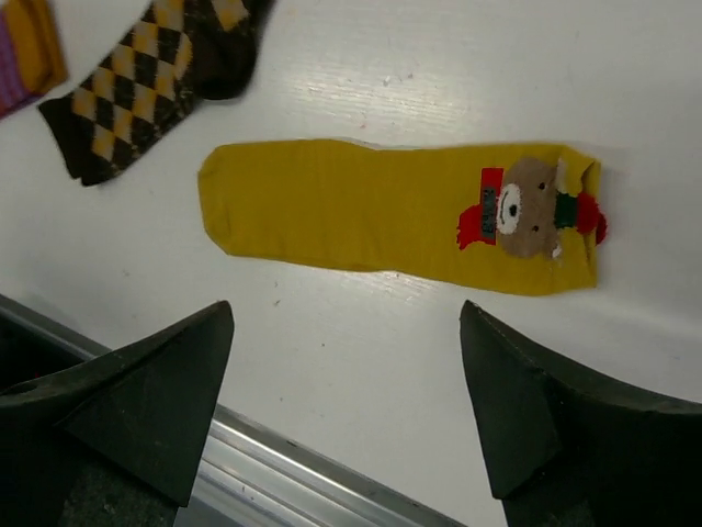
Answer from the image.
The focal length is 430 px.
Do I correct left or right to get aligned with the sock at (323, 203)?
left
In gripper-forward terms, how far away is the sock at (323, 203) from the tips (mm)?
139
